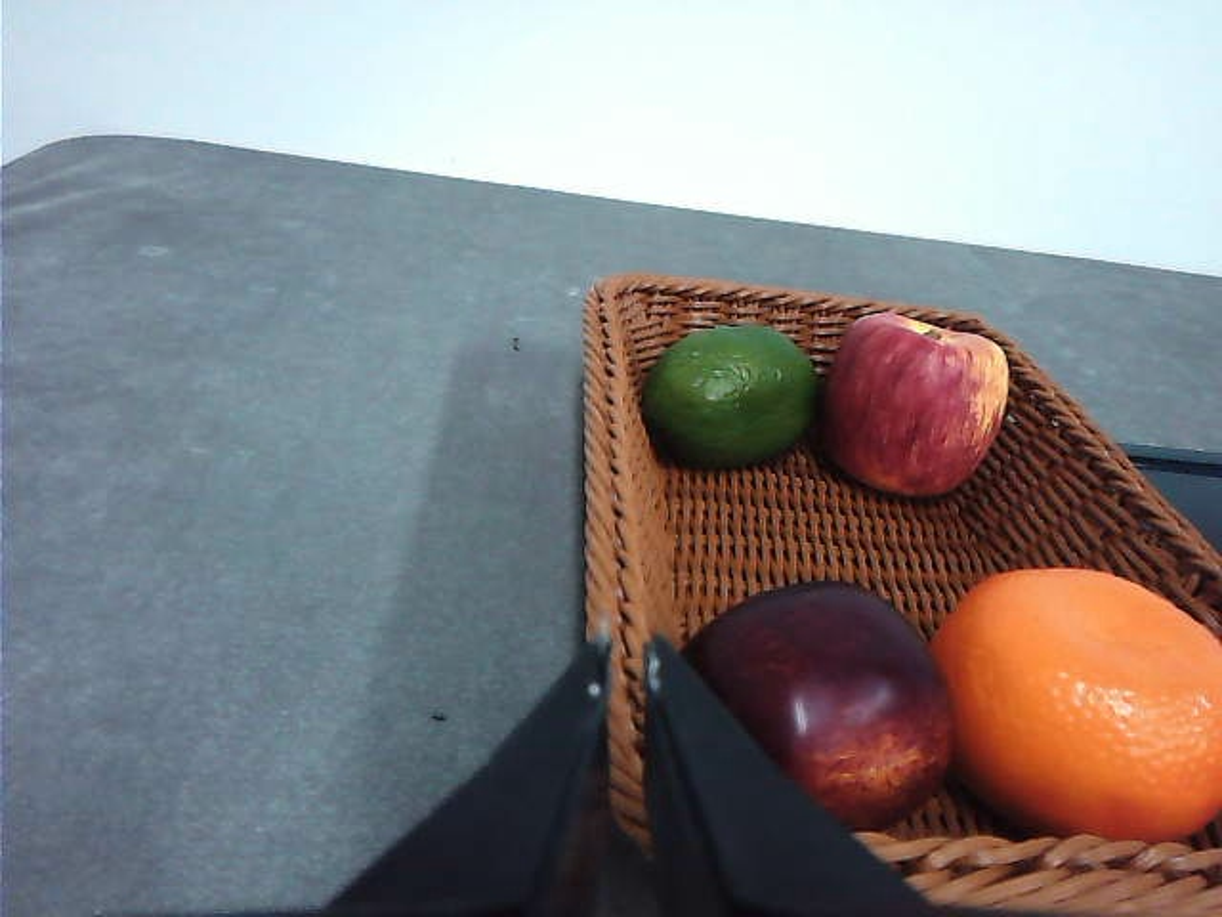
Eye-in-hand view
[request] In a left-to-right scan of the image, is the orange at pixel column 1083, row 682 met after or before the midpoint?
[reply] After
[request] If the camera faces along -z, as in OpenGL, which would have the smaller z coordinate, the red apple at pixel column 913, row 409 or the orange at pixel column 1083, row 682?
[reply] The red apple
